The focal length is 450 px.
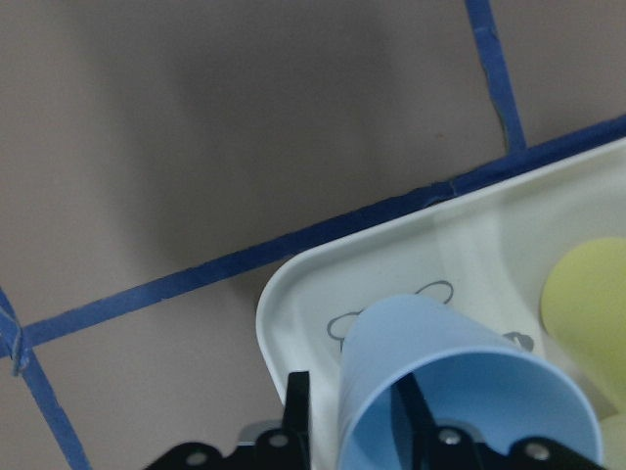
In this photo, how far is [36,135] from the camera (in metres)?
0.186

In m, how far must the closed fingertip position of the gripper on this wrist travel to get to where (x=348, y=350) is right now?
0.028

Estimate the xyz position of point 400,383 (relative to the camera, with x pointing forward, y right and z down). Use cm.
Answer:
(14.7, 2.7, 4.7)

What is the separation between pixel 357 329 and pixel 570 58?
14.6cm

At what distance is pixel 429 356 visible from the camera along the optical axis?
0.424ft

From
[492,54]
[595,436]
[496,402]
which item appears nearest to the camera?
[595,436]

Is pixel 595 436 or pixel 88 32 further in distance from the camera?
pixel 88 32

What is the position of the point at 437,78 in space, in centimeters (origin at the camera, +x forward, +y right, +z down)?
(19.0, 5.1, -6.6)

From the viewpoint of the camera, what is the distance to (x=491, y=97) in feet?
0.632

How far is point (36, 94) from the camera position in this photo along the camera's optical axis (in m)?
0.183

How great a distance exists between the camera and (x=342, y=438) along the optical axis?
0.126 m

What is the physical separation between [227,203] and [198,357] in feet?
0.235

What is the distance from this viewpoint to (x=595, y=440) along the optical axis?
0.128 m

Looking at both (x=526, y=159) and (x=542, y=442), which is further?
(x=526, y=159)

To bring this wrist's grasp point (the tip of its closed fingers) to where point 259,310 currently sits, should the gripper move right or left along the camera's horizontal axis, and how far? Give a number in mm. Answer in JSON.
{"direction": "left", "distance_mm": 36}

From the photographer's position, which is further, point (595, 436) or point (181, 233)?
point (181, 233)

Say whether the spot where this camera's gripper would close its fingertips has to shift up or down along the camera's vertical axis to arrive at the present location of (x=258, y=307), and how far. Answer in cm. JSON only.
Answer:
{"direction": "up", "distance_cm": 2.8}

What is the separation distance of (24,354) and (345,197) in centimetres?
15.9

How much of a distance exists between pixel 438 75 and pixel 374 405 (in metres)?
0.139

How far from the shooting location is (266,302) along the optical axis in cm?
19.0

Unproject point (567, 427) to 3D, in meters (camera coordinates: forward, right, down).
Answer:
(0.138, 0.077, 0.058)

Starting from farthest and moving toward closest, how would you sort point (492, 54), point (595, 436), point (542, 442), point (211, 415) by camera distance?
point (211, 415) → point (492, 54) → point (595, 436) → point (542, 442)

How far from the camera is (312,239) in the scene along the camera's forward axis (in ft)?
0.654

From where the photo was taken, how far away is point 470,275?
20.3cm

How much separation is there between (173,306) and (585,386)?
0.194 meters

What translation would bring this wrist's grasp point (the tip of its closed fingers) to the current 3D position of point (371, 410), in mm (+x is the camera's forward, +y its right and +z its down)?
(20, 10, 12)

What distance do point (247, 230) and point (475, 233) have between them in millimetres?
100
